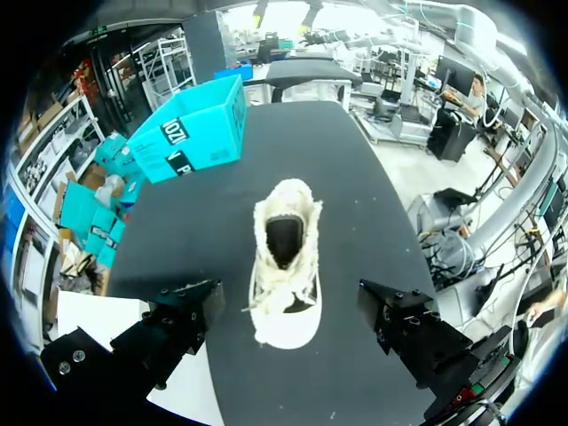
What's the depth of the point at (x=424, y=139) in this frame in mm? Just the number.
1621
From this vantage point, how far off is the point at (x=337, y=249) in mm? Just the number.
299
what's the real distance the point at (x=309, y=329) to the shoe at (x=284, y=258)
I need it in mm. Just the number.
94
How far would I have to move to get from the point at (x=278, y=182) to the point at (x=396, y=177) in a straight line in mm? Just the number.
1438
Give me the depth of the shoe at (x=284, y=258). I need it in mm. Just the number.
219
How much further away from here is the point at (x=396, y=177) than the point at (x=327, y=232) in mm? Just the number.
1107
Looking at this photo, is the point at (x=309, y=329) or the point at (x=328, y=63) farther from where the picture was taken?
point at (x=328, y=63)
